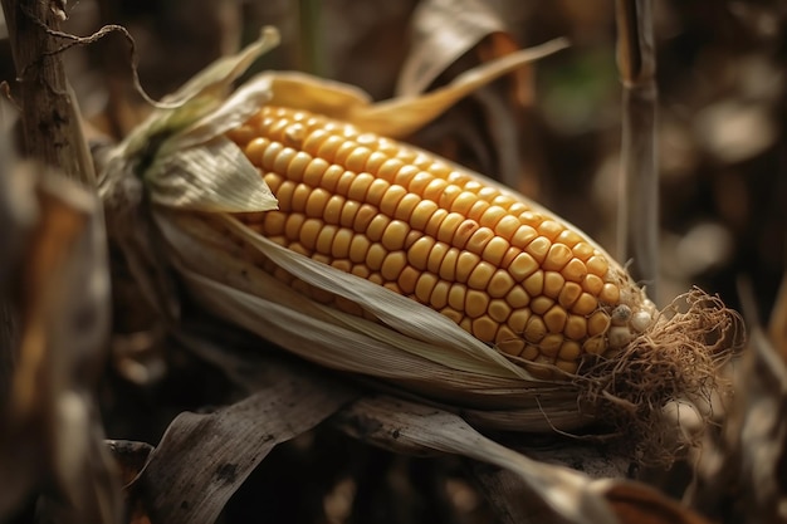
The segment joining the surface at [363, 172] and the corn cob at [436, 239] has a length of 40mm.
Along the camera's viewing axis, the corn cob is 442mm out.
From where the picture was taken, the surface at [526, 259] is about 429mm away.
